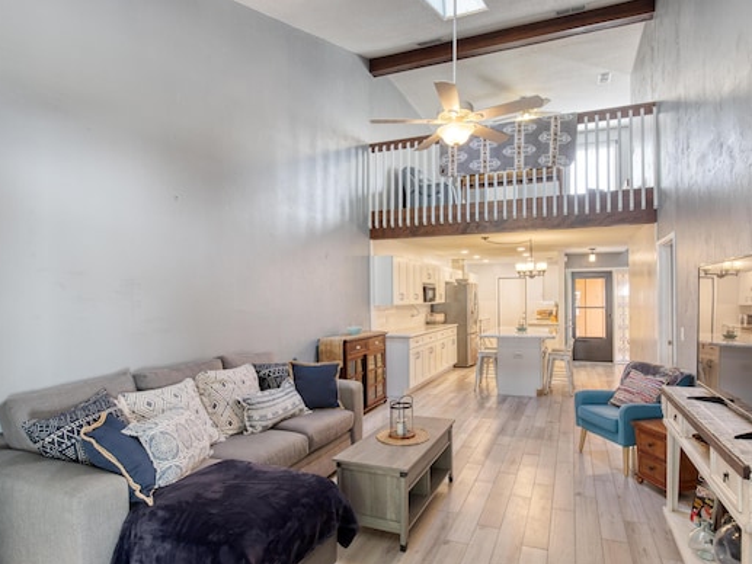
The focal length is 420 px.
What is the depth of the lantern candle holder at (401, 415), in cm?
296.3
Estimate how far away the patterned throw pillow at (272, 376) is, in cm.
358.6
